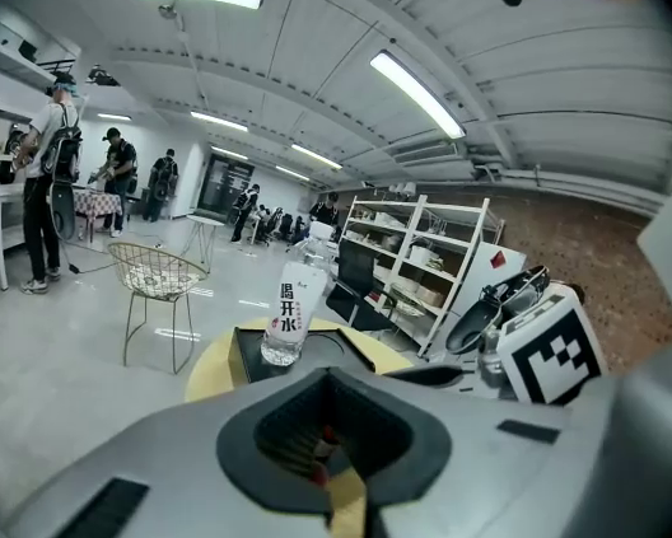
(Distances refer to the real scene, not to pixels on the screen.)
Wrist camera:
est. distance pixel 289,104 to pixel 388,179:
2.71 metres
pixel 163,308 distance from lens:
1.30 metres
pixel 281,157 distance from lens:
4.96 metres
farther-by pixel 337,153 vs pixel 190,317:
2.83 metres
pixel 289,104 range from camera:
2.65 metres
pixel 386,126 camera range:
2.62 metres
